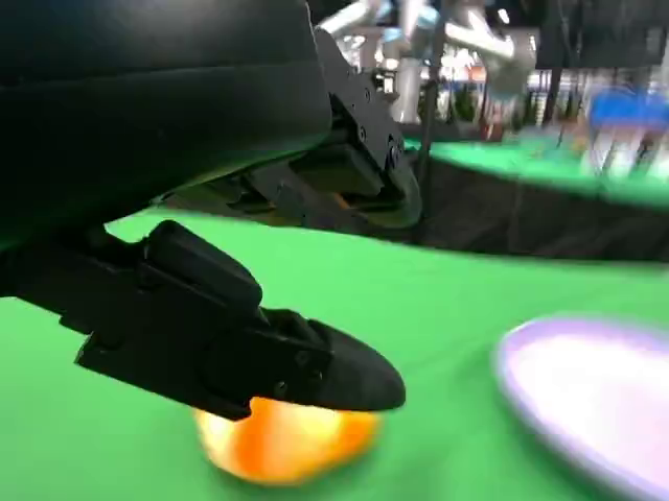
From the camera, how far is the plate seen at (x=584, y=390)?
[A] 112 mm
[B] 304 mm
[C] 184 mm
[D] 501 mm
[B] 304 mm

From the camera, how far is pixel (x=487, y=395)?
[A] 184 mm
[B] 489 mm
[C] 797 mm
[D] 300 mm
[D] 300 mm

From the camera, how far is pixel (x=530, y=408)?
[A] 130 mm
[B] 266 mm
[B] 266 mm

From the camera, how far is pixel (x=642, y=380)?
[A] 510 mm
[B] 1300 mm
[C] 319 mm
[D] 814 mm
[C] 319 mm

From the camera, how far is pixel (x=564, y=460)?
[A] 424 mm
[B] 245 mm
[B] 245 mm

From the camera, how far is pixel (x=457, y=464)?
[A] 239 mm
[B] 359 mm
[A] 239 mm

what depth is pixel (x=555, y=291) at
[A] 264 mm
[B] 489 mm
[B] 489 mm

How far back from the lens is pixel (x=644, y=162)?
[A] 546 mm
[B] 957 mm
[C] 1678 mm
[D] 2942 mm
[B] 957 mm

